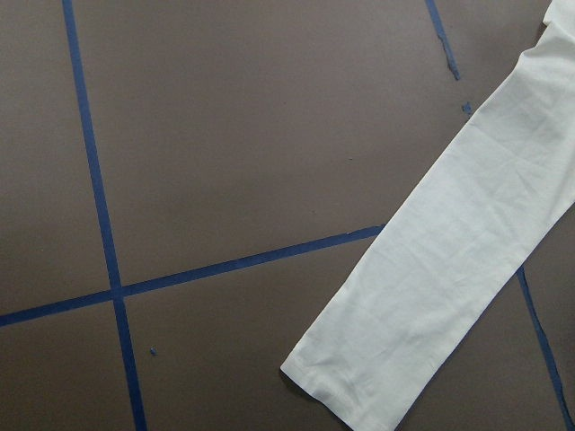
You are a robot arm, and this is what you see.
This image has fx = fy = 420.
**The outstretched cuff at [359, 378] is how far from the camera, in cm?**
Roughly 40.1 centimetres

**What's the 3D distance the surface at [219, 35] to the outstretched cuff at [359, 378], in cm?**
Roughly 38.6 centimetres

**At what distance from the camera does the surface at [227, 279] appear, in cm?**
Roughly 41.0 centimetres

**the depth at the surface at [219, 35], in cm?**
Roughly 45.7 centimetres

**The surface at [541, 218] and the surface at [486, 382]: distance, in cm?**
Roughly 18.1 centimetres

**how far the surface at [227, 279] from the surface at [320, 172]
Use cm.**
Roughly 14.5 centimetres

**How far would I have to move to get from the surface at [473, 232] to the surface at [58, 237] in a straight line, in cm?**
Roughly 41.8 centimetres

